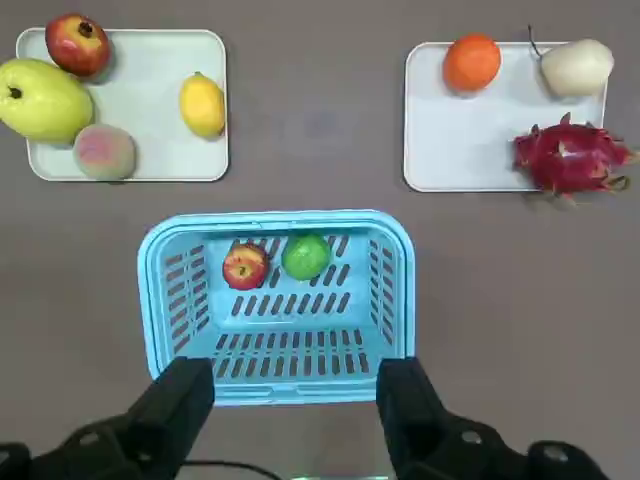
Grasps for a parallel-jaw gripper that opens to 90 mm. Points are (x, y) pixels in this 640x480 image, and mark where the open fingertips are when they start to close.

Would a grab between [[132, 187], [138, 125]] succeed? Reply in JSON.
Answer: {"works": false, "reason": "misses"}

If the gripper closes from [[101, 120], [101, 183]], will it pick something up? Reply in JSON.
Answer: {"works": true}

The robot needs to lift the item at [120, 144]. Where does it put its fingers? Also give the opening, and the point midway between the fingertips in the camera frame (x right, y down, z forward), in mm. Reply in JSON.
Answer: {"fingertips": [[103, 184], [106, 121]], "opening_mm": 90, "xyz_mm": [-316, -132, 557]}

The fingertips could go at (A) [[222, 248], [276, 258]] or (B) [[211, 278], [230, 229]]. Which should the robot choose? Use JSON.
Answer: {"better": "A", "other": "slips"}

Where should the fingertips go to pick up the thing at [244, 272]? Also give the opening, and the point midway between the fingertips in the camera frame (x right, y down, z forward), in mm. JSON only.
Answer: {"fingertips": [[219, 263], [275, 266]], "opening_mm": 87, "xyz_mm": [-116, 32, 595]}

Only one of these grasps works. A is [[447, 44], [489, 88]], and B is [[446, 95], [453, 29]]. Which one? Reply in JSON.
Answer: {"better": "A", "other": "slips"}

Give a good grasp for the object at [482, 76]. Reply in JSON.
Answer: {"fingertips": [[452, 37], [488, 91]]}

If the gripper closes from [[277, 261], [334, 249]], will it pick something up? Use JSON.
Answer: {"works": true}

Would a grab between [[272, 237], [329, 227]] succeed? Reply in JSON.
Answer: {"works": false, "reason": "slips"}

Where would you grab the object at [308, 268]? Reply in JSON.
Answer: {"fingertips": [[276, 251], [335, 260]]}

